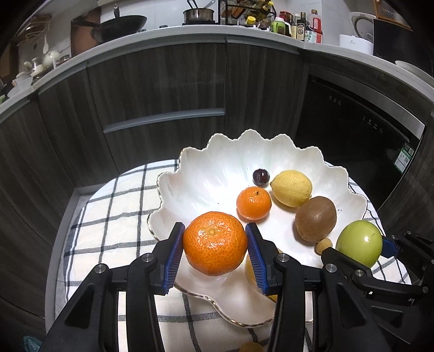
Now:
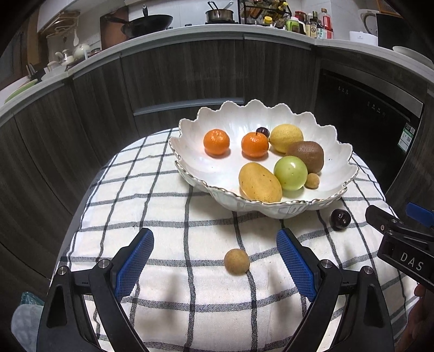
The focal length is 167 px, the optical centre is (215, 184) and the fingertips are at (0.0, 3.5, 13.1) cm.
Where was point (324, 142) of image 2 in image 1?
[333, 189]
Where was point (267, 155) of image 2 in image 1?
[269, 209]
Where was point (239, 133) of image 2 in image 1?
[232, 176]
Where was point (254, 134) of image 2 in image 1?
[254, 190]
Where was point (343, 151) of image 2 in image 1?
[356, 203]
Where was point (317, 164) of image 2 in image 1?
[330, 227]
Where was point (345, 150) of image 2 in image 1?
[358, 202]
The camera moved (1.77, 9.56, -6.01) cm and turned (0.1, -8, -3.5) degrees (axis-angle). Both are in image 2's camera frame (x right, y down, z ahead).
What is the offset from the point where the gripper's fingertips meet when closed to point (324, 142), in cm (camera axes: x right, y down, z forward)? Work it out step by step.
In image 1: (333, 189)
Lens distortion: too large to triangulate
Depth by eye ~ 25.6 cm
Right of the camera ~ 20.2 cm
Down from the camera ~ -7.9 cm
Offset = (right, down, depth) - fingertips = (20.2, -7.9, 25.6) - (0.0, 3.5, 13.1) = (20.2, -11.4, 12.5) cm
Between the fingers? no
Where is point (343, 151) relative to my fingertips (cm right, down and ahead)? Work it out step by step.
In image 1: (356, 203)
Lens distortion: too large to triangulate
Depth by eye ~ 20.9 cm
Right of the camera ~ 20.9 cm
Down from the camera ~ -5.3 cm
Offset = (right, down, depth) - fingertips = (20.9, -5.3, 20.9) - (0.0, 3.5, 13.1) = (20.9, -8.8, 7.8) cm
Between the fingers? no
